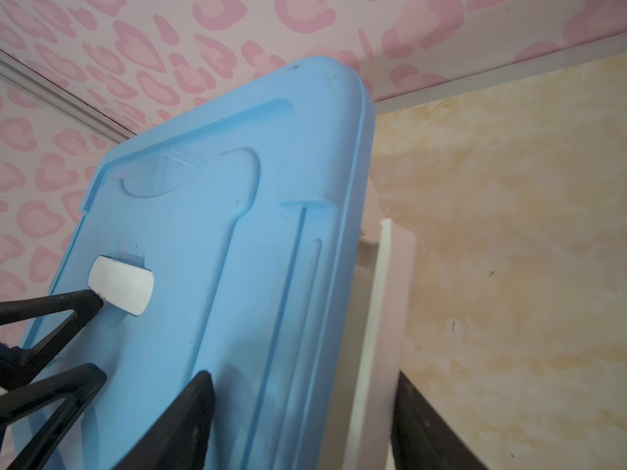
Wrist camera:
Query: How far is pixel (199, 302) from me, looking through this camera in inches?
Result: 4.5 inches
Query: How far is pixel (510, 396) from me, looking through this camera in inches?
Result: 7.3 inches
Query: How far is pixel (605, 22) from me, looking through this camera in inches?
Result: 9.2 inches
